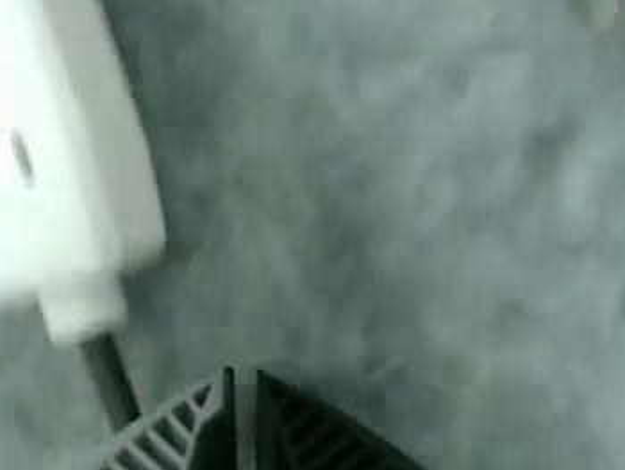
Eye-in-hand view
point (x=227, y=286) range from camera	12 cm
lens-to-point (x=568, y=124) distance	11 cm
camera depth of point (x=200, y=113)	12 cm
point (x=158, y=240) z-depth	12 cm
point (x=533, y=29) depth	11 cm
point (x=136, y=304) range from camera	12 cm
